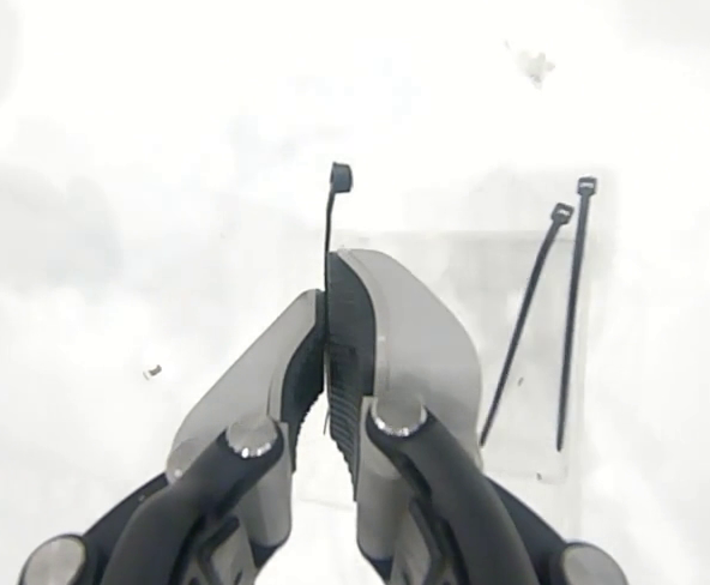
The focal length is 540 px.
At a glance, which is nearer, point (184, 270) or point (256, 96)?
point (256, 96)

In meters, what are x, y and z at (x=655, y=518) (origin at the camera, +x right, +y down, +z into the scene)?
(0.097, 0.073, 0.181)

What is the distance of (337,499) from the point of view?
0.224 metres

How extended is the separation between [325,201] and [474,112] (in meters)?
0.065

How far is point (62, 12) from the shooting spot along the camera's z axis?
252 millimetres

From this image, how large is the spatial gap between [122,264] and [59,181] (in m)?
0.059

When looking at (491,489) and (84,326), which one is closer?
(491,489)

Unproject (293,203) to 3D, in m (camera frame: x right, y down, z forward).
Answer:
(-0.026, -0.037, 0.218)

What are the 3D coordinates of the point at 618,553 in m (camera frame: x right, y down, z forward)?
(0.087, 0.087, 0.186)

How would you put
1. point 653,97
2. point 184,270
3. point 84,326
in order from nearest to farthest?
point 653,97 < point 184,270 < point 84,326

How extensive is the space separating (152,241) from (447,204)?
0.139m

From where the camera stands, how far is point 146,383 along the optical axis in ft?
0.842

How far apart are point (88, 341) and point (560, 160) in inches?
9.26

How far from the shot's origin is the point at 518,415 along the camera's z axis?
19.3 cm

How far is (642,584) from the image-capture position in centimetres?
18.5

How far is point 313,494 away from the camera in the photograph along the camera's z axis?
22.8 cm

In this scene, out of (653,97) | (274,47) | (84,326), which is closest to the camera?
(653,97)

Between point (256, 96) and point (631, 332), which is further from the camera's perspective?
point (256, 96)

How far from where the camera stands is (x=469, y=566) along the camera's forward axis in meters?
0.067

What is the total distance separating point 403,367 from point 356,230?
12.3 centimetres

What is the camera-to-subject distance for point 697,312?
171 mm

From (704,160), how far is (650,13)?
1.87 inches

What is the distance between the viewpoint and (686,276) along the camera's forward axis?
0.171 metres
